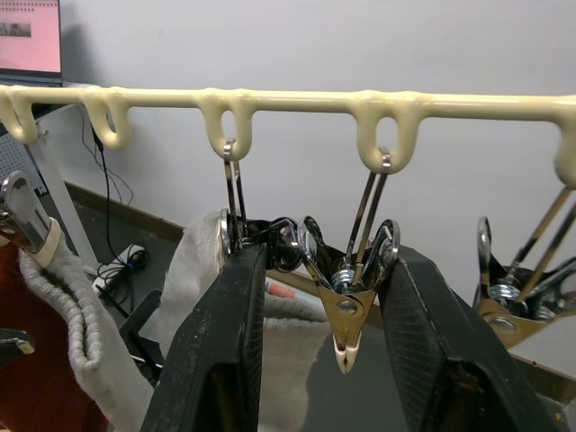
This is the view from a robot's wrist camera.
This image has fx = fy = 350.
distance point (436, 305) and point (271, 249)
Report lengths in inches. A rough figure will do. Digits only.
2

So how far away from us is point (418, 340) in this picture (inches)? A rough figure will do. Digits only.
3

please estimate depth for point (271, 249)
Report lengths in inches. A rough figure will do. Digits only.
4

